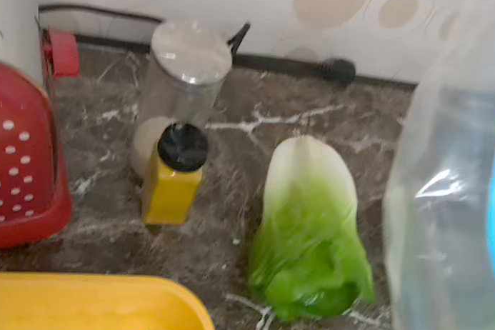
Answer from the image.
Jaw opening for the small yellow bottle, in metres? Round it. 0.05 metres
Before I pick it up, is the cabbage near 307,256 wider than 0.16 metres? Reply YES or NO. NO
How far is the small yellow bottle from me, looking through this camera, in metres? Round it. 0.41 metres
